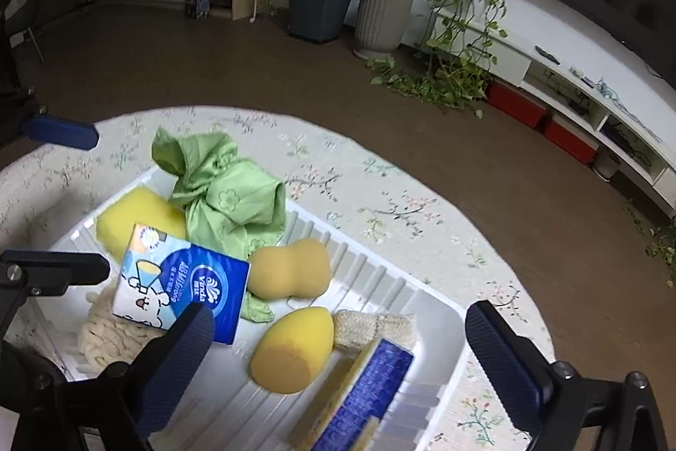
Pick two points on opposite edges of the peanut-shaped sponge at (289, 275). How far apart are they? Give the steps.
Actual size ≈ 3.4 cm
Endpoints: (288, 244), (290, 298)
Size in pixels = √((290 - 288)² + (298 - 244)²) = 54 px
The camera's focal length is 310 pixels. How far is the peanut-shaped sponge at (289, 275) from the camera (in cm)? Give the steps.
Distance = focal length × actual size / size in pixels = 310 × 3.4 / 54 = 19.5 cm
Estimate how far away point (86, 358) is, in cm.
12.9
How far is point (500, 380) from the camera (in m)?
0.08
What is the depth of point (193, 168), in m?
0.17
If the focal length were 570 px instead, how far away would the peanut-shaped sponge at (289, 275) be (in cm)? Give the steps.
Distance = focal length × actual size / size in pixels = 570 × 3.4 / 54 = 35.9 cm
